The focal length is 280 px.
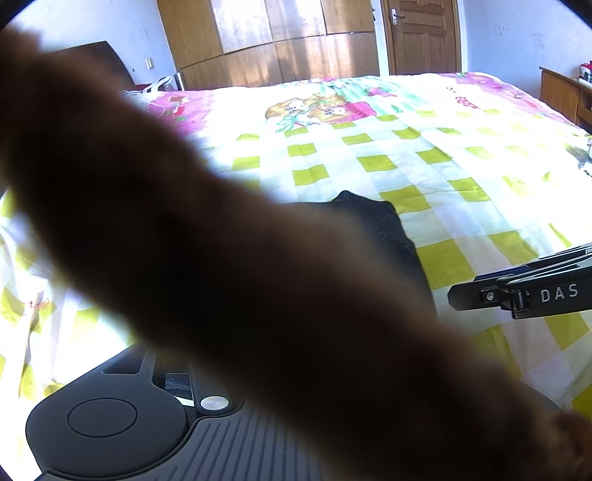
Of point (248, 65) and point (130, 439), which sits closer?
point (130, 439)

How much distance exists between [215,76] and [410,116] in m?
2.03

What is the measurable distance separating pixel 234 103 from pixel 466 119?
2.644 feet

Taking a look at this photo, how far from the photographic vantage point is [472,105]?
0.60m

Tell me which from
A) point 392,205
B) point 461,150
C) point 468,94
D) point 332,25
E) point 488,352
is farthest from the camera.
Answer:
point 332,25

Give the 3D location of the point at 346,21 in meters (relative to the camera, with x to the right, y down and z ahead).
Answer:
(0.391, -1.887, 1.615)

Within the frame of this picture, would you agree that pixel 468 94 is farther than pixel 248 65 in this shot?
No

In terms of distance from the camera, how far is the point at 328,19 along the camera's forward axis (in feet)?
5.26

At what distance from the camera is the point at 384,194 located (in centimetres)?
35.8

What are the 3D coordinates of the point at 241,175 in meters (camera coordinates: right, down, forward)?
(-0.103, -0.143, 0.479)

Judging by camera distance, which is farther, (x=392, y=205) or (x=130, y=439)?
(x=392, y=205)

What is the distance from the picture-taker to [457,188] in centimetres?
34.4

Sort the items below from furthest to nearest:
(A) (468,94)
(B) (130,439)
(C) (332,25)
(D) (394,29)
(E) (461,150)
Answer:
(D) (394,29) > (C) (332,25) > (A) (468,94) > (E) (461,150) > (B) (130,439)

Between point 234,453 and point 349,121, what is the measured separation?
2.218 ft

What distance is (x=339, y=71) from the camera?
6.341ft

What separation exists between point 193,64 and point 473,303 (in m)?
2.53

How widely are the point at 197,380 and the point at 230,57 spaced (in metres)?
2.46

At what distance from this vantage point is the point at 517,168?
0.37 metres

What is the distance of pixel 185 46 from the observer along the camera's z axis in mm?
1677

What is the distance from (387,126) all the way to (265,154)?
274 mm

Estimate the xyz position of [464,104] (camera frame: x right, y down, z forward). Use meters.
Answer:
(0.492, -0.442, 0.616)

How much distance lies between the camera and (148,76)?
1.42m

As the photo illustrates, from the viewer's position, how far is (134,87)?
3.493ft
